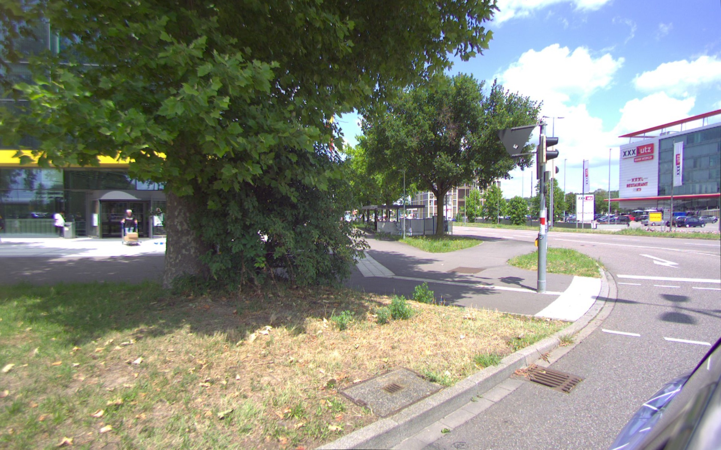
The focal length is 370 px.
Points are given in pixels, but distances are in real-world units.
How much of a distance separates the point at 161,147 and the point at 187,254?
1.86 m

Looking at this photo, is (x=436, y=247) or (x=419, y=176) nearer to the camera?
(x=436, y=247)

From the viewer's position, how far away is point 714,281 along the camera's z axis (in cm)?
895

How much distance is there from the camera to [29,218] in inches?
2005

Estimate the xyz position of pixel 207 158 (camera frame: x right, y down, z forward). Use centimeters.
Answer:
(-211, -85, 531)

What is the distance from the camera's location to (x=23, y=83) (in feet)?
9.81

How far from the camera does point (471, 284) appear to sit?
885 cm

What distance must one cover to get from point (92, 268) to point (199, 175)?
1108cm

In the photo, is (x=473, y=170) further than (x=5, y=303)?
Yes

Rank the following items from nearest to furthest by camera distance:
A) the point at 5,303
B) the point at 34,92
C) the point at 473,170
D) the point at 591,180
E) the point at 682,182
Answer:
the point at 34,92 < the point at 5,303 < the point at 473,170 < the point at 682,182 < the point at 591,180

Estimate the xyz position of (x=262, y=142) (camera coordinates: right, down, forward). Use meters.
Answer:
(-1.03, -0.84, 4.14)

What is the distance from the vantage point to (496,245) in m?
19.5

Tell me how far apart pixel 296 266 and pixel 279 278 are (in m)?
0.77

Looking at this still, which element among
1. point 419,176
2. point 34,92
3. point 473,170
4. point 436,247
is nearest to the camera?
point 34,92

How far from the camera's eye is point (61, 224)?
2335 cm

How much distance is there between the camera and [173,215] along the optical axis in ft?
19.0

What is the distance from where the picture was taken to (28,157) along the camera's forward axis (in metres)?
3.67

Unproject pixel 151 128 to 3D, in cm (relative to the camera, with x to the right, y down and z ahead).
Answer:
(-199, -87, 363)

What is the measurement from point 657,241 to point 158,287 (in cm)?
2600

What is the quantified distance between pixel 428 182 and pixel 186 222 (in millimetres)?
22602

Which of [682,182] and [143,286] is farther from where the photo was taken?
[682,182]

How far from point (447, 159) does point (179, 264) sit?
60.5ft

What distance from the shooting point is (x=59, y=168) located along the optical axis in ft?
12.7
